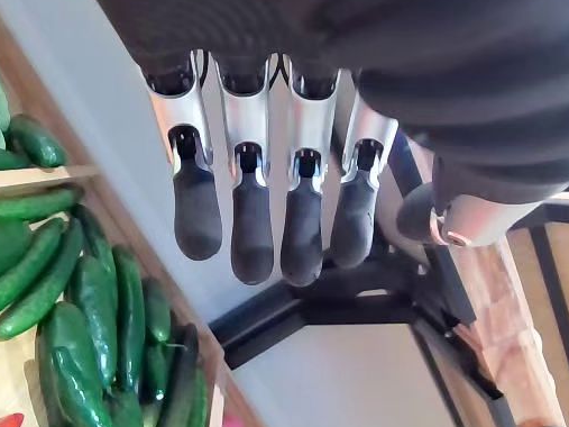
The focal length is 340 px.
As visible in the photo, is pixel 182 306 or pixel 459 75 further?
pixel 182 306

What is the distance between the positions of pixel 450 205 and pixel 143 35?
119mm

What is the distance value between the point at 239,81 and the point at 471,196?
0.090 meters

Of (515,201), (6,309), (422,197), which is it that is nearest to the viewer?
(515,201)

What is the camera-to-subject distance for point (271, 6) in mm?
67

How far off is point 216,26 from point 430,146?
0.059 meters

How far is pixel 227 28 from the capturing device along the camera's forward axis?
7.4cm

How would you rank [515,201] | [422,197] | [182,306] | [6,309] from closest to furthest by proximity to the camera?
[515,201] < [422,197] < [6,309] < [182,306]

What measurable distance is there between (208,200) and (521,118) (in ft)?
0.319

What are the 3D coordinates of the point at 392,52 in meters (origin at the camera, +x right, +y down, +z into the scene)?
(0.020, -0.030, 0.062)

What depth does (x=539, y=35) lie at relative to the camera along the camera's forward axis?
1.85 inches

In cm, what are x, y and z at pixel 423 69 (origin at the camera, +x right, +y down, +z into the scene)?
(2.6, -2.7, 6.2)

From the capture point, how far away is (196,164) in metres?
0.122

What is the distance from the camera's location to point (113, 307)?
0.532 metres

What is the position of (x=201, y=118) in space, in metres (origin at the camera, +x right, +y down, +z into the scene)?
(-0.029, -0.033, 0.123)

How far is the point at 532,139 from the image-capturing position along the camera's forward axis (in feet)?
0.214

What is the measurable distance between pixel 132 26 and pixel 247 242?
7.6 cm

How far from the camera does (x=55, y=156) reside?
1.786ft

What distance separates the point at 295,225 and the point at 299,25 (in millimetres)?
72

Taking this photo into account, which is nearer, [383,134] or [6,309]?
[383,134]

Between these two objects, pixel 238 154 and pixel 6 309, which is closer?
pixel 238 154

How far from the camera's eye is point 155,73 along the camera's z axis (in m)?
0.101

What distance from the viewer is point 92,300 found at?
50.0 cm
